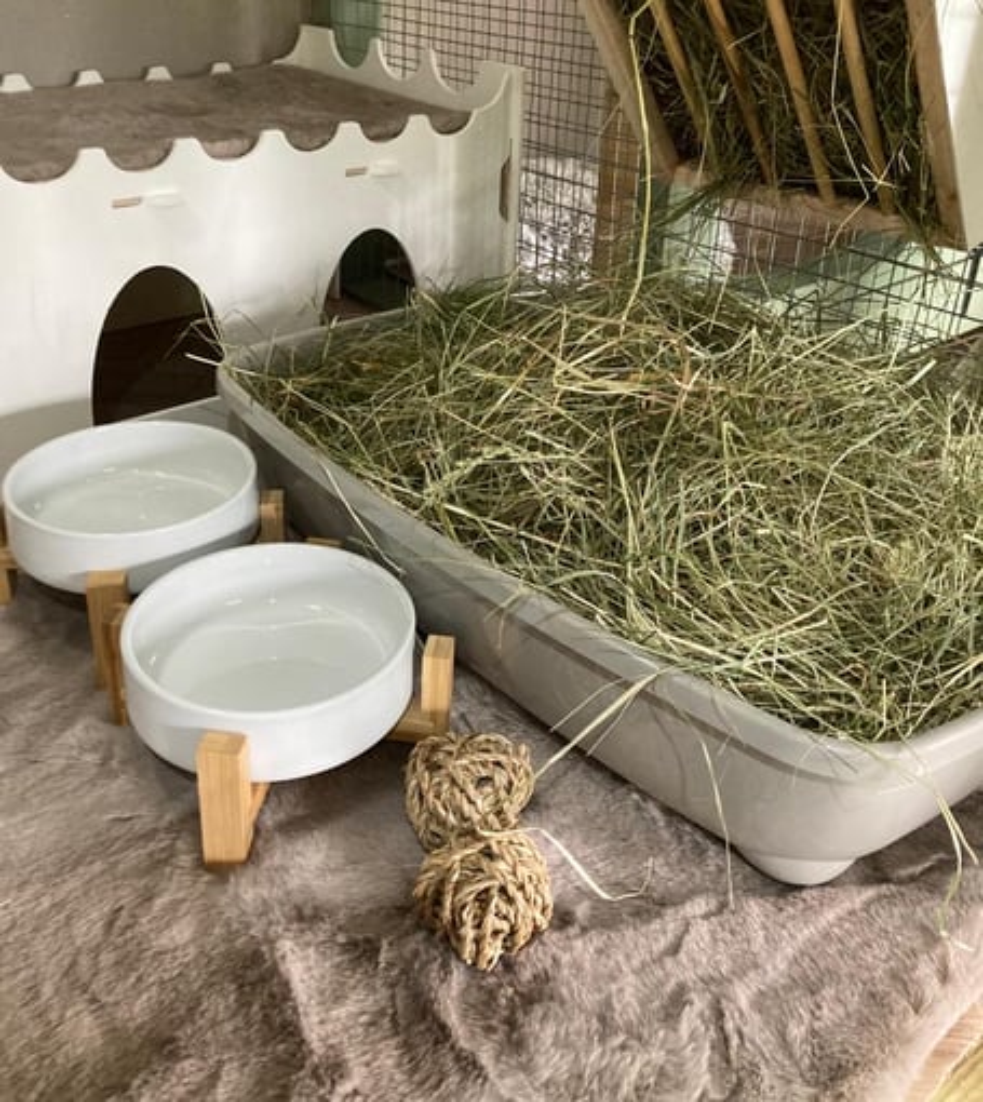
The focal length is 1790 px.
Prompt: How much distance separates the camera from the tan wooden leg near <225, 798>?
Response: Somewhere near 77.8 cm.

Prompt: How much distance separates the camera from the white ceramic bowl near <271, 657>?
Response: Somewhere near 88.2 cm.

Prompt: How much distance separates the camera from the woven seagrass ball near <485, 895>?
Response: Somewhere near 75.9 cm.

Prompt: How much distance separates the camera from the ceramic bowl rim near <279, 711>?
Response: Somewhere near 78.0 cm.

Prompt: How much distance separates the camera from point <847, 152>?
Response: Somewhere near 101.8 cm.

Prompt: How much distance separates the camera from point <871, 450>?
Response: Somewhere near 91.1 cm.

